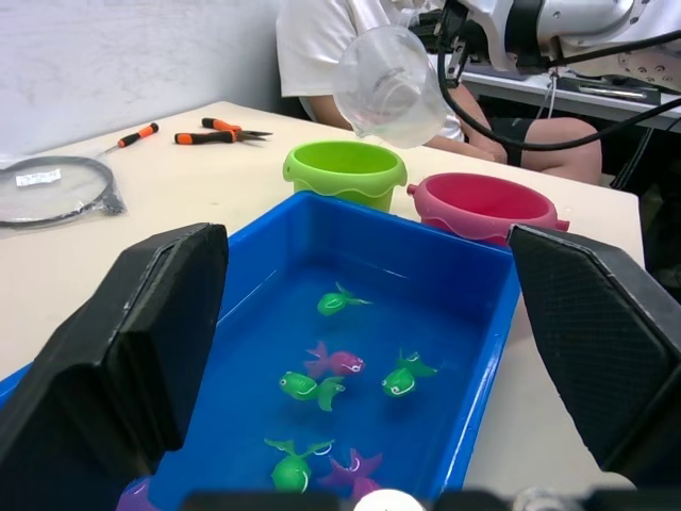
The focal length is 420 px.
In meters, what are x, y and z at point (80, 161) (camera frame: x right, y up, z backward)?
(-0.353, 0.131, -0.564)

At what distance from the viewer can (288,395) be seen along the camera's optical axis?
253 millimetres

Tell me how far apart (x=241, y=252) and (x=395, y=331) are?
12.6cm

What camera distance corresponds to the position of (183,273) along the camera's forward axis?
0.07m

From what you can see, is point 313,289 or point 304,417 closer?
point 304,417

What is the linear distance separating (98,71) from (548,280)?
2.498 ft

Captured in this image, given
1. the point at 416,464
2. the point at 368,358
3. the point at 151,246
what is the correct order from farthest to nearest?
the point at 368,358, the point at 416,464, the point at 151,246

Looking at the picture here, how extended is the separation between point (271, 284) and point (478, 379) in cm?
18.4

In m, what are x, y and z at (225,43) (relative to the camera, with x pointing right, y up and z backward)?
(-0.226, 0.427, -0.825)

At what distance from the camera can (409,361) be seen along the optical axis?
0.28 m

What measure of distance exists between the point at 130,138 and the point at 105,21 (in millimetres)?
182

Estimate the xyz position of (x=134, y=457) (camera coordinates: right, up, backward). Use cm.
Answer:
(-3.2, -3.1, -6.4)

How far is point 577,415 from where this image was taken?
0.07 metres

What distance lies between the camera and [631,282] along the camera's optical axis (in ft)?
0.21

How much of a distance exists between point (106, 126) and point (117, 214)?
1.033ft

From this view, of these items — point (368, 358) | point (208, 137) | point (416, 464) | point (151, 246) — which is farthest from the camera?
point (208, 137)

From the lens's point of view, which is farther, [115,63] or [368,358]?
[115,63]

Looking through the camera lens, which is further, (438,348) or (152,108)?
(152,108)

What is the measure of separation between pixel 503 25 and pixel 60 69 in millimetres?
613

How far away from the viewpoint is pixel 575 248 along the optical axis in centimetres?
7.4

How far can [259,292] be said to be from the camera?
1.060 ft

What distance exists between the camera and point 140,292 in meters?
0.06

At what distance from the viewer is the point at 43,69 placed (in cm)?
58.1
